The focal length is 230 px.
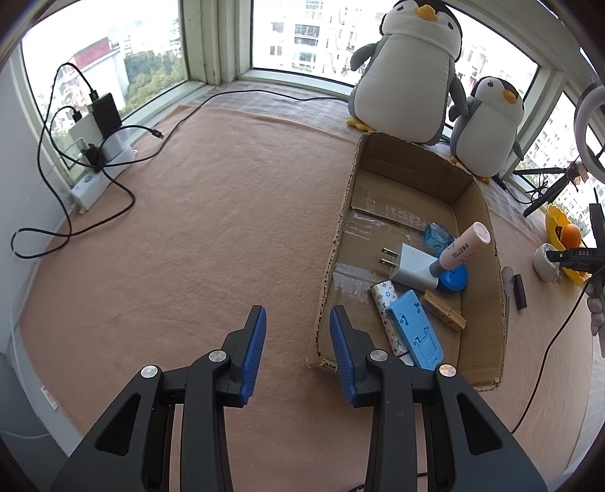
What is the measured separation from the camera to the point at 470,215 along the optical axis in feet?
0.773

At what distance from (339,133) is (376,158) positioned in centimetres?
10.7

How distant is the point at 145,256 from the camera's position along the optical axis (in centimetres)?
20.9

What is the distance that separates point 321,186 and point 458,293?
20.6 centimetres

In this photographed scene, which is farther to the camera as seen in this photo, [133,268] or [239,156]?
[239,156]

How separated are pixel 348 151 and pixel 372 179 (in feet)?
0.228

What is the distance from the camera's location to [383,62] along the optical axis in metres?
0.260

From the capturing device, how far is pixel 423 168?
260 mm

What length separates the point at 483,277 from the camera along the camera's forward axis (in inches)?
7.29

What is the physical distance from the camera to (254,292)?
20.4 cm

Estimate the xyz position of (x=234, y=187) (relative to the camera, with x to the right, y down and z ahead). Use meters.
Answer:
(-0.076, -0.076, 0.263)

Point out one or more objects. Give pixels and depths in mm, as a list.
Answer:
- patterned roll (382, 307): 188 mm
- wooden clothespin (444, 310): 187 mm
- blue disc (456, 280): 207 mm
- pink tube (463, 249): 153 mm
- cardboard box (488, 287): 174 mm
- white charger (413, 267): 199 mm

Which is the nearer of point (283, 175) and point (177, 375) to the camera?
point (177, 375)

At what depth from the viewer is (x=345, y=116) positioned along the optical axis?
0.383 meters

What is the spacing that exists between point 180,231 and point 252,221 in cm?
8.0

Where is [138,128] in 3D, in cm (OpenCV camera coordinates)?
(-30.2, -23.3, 31.6)

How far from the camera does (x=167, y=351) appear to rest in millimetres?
168

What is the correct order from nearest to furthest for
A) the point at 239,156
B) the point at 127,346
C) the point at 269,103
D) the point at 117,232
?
the point at 127,346
the point at 117,232
the point at 239,156
the point at 269,103
